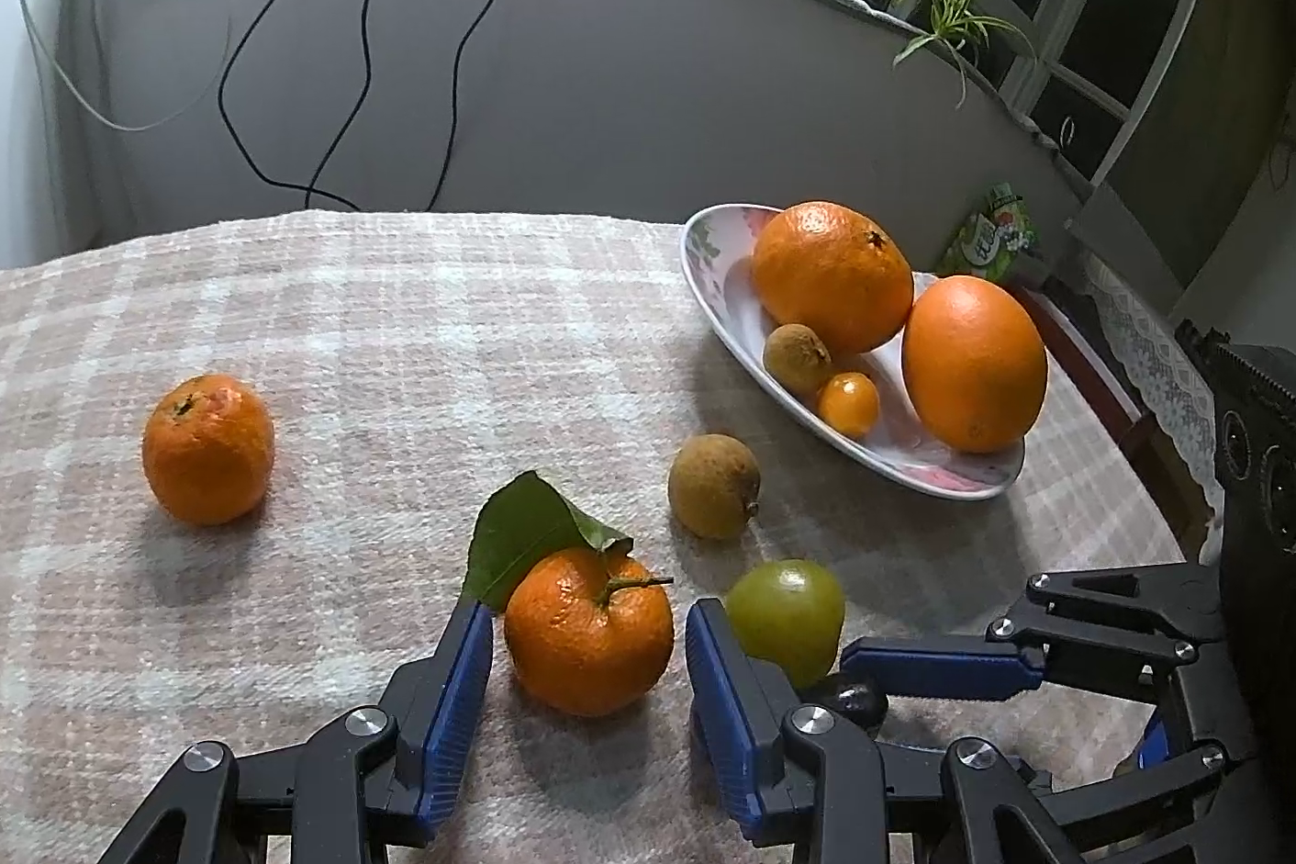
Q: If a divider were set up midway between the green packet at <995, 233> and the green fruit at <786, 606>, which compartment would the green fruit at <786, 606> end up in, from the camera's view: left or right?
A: left
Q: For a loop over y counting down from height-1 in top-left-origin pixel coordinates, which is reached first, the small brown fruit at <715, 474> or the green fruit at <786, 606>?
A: the green fruit
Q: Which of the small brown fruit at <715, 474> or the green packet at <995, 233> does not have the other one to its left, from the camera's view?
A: the small brown fruit
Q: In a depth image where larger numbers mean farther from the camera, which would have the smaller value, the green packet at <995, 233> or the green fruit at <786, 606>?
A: the green fruit
